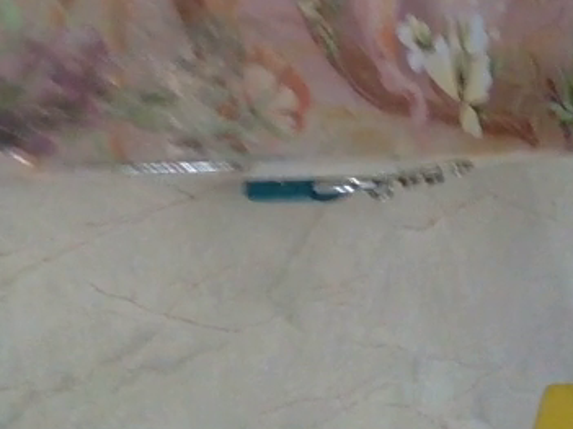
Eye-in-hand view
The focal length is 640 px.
Input: Point (221,95) closer than point (224,359)? Return a boolean.
Output: True
Input: Check if point (54,221) is closer to camera than point (252,22). Return a boolean.
Output: False
Input: whats closer to the camera point (128,10) or point (519,181)
Output: Point (128,10) is nearer.
Input: distance from point (217,4) to point (128,10), in cm?
Output: That's roughly 2.0 centimeters.
Input: What's the z-distance of point (217,4) from the camera, in cm?
Output: Estimated at 11.8 centimeters.
Input: Next, the distance between point (252,22) and point (224,359). (in cm)
Output: The distance is about 13.5 centimeters.
